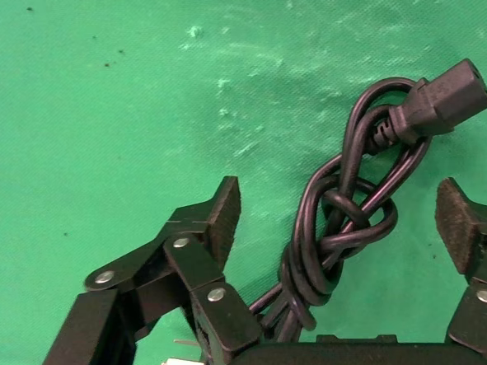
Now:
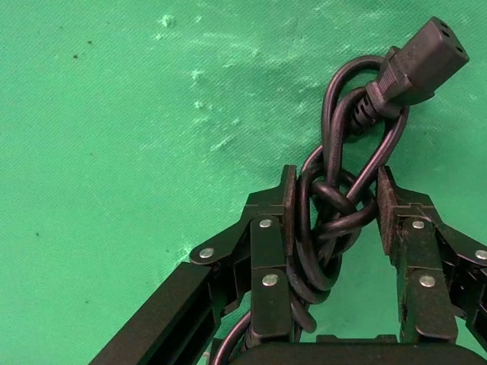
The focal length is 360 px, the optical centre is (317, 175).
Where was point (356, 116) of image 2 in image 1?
moved
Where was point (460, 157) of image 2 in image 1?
[476, 164]
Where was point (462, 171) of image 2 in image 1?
[478, 177]
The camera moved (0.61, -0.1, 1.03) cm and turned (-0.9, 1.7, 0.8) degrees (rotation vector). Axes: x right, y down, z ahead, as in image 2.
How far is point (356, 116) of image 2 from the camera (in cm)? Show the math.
Match in image 1: it moved, so can't triangulate
Depth ≈ 15.5 cm
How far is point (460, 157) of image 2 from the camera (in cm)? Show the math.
Match in image 1: (476, 164)
Lens distortion: small
With the camera's turn undone = (476, 164) rotated by (0.9, -1.7, -0.8) degrees = (463, 156)
Disparity in x = 463 − 460 = 3 px, too small to triangulate
Depth ≈ 17.7 cm
